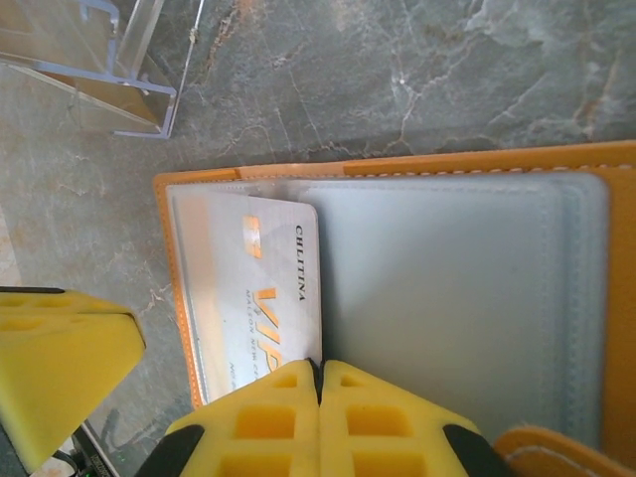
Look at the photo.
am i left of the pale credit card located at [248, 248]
no
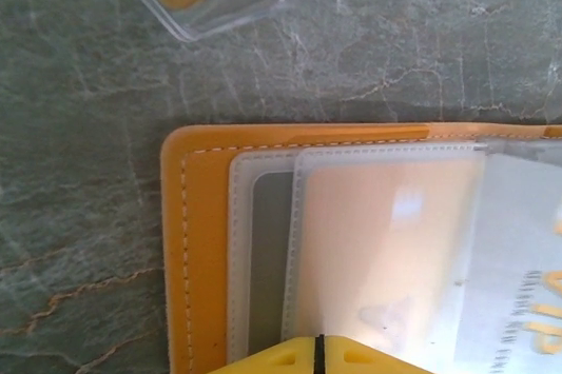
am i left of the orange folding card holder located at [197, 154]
no
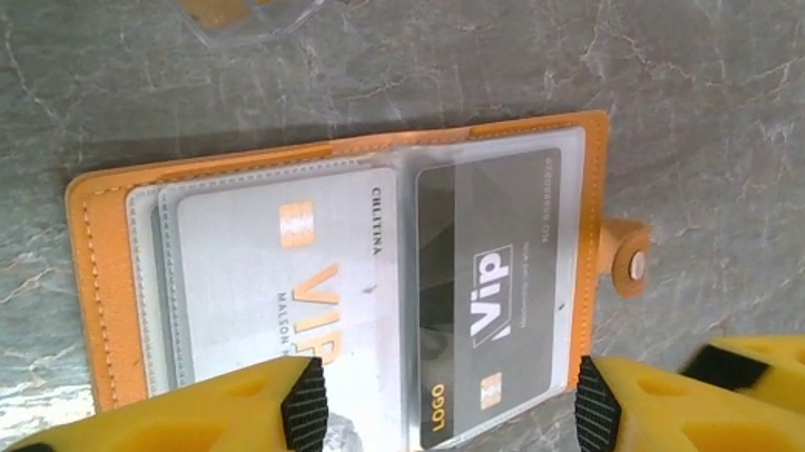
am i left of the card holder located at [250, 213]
no
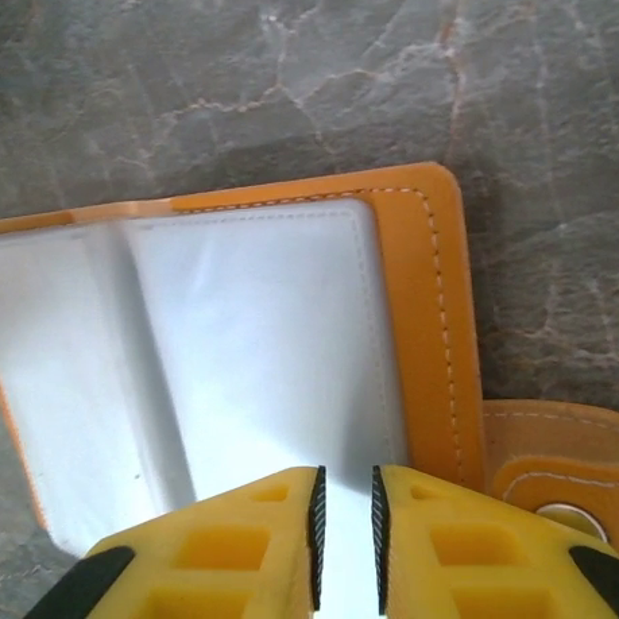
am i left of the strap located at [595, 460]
yes
